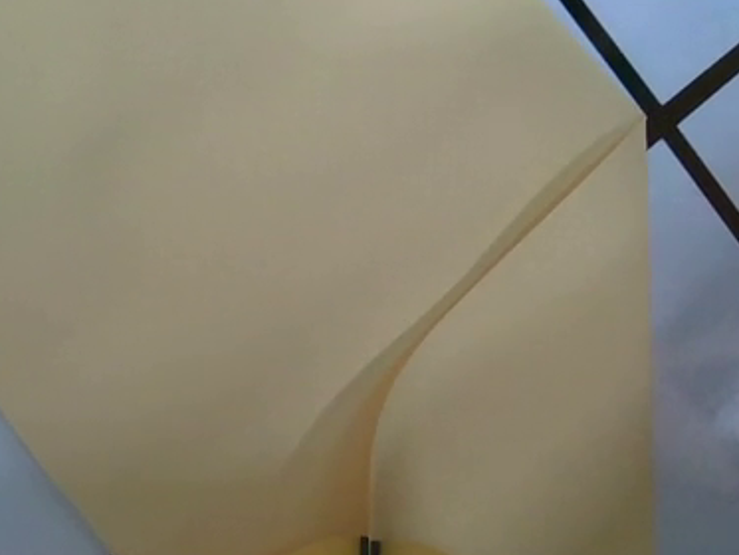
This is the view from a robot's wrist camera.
Q: Find out if the spot at pixel (363, 314) is farther than 40 millimeters from the camera
A: Yes
Q: Find out if the spot at pixel (518, 423) is farther than 140 millimeters from the camera
A: No
Q: Find out if the spot at pixel (405, 448) is farther than 50 millimeters from the camera
A: Yes
Q: Find out if the spot at pixel (187, 312) is farther than 200 millimeters from the camera
A: No
Q: Find out if the spot at pixel (389, 181) is farther than 200 millimeters from the camera
A: No
